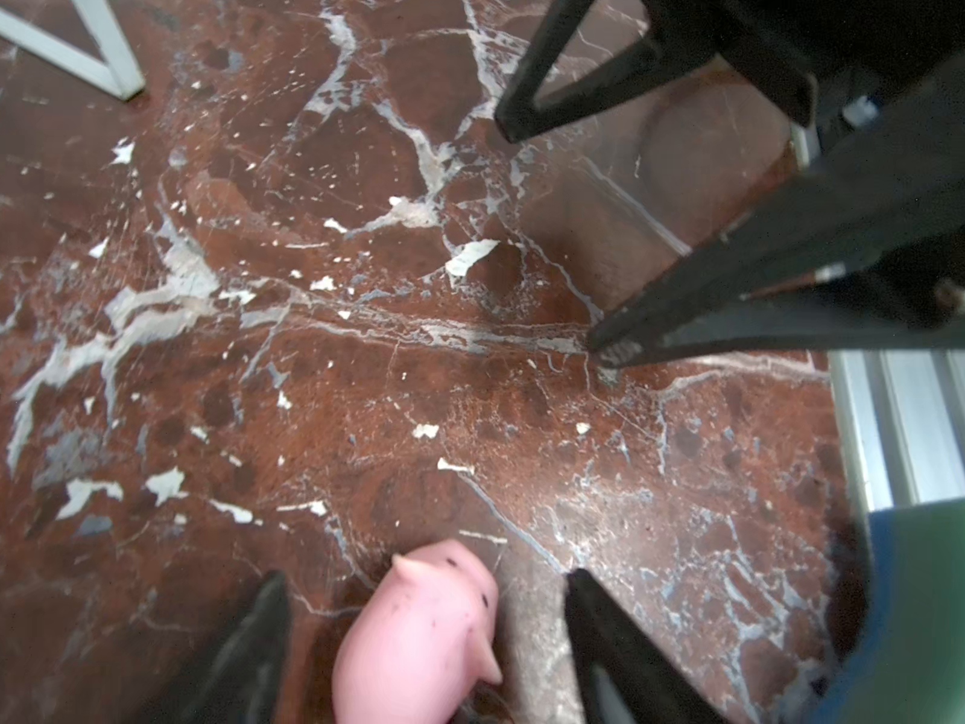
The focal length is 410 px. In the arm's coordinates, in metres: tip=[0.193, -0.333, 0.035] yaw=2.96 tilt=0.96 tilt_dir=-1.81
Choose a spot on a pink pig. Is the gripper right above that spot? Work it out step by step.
Pink pig: pixel (415, 654)
Spot straight below the gripper: (424, 595)
Offset right in the image ≈ -0.001 m
Offset up in the image ≈ -0.011 m
Image right, in the arm's axes = (cos(yaw), sin(yaw)) = (cos(2.96), sin(2.96)) = (-0.984, 0.181)
Image up, in the arm's axes = (-sin(yaw), cos(yaw)) = (-0.181, -0.984)
Move = offset right × image right + offset up × image up = -0.001 × (-0.984, 0.181) + (-0.011) × (-0.181, -0.984) = (0.003, 0.011) m
Target = tip + move = (0.193, -0.333) + (0.003, 0.011) = (0.196, -0.322) m
Length of the move = √(0.003² + 0.011²) = 0.011 m
Lined up (within 0.02 m)? 0.011 < 0.02, so yes
